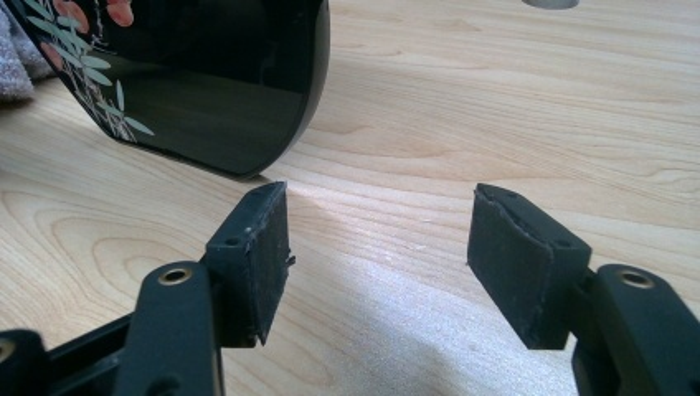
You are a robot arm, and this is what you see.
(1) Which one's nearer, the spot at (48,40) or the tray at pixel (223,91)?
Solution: the tray at pixel (223,91)
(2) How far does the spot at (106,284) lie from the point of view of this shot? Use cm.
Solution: 14.8 centimeters
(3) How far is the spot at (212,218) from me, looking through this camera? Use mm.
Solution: 169 millimeters
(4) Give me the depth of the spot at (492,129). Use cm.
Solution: 20.3 centimeters
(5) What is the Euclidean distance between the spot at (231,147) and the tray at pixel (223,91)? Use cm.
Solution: 2.9 centimeters
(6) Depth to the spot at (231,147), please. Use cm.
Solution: 17.2 centimeters
